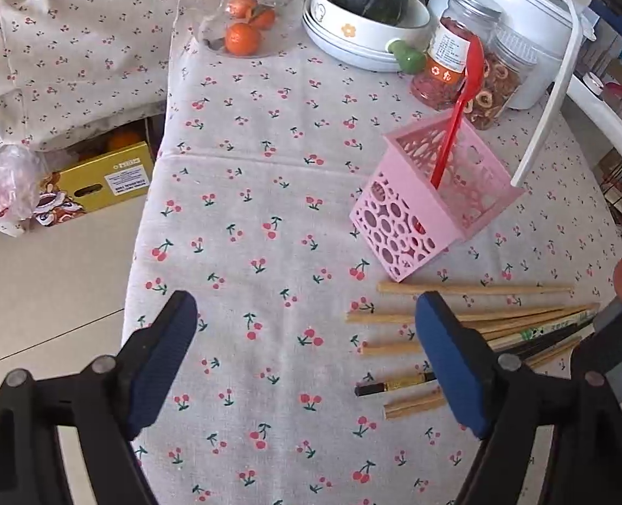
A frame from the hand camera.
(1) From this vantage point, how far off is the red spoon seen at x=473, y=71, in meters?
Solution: About 0.178 m
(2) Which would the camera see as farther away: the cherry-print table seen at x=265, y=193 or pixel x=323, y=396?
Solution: The cherry-print table seen at x=265, y=193
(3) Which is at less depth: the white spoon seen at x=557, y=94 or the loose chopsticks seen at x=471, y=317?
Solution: The white spoon
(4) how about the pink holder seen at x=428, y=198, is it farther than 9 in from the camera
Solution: No
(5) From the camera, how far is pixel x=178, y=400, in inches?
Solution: About 7.6 in
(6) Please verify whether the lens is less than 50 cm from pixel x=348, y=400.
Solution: Yes
